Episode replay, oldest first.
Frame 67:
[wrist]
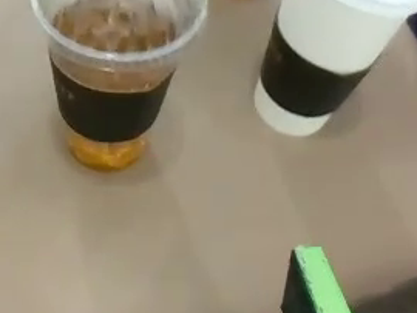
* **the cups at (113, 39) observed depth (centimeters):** 25.0
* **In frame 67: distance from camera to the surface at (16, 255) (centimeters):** 33.9
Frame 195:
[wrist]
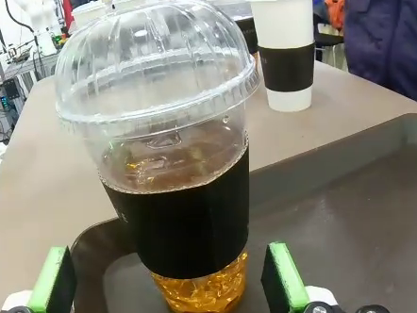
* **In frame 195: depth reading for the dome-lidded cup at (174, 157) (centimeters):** 12.9
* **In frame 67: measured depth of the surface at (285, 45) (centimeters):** 35.8
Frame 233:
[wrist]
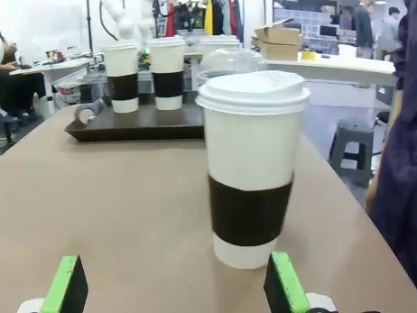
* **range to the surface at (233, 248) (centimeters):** 28.5
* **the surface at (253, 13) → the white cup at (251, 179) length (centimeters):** 500.5
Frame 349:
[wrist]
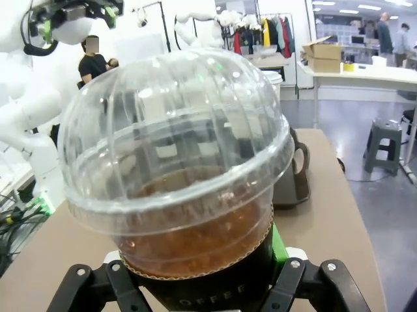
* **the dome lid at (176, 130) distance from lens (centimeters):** 7.6
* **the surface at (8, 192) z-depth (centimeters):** 75.2
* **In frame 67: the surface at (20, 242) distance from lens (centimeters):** 34.3
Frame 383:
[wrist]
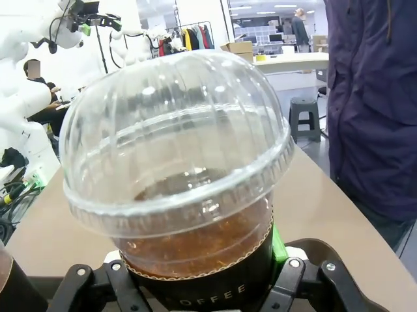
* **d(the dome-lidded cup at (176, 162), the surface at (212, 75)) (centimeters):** 3.4
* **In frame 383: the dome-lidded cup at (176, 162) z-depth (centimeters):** 7.7
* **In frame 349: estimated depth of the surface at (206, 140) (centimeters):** 7.6
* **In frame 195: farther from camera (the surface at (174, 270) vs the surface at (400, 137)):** surface at (400, 137)
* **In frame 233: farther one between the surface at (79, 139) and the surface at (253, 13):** surface at (253, 13)
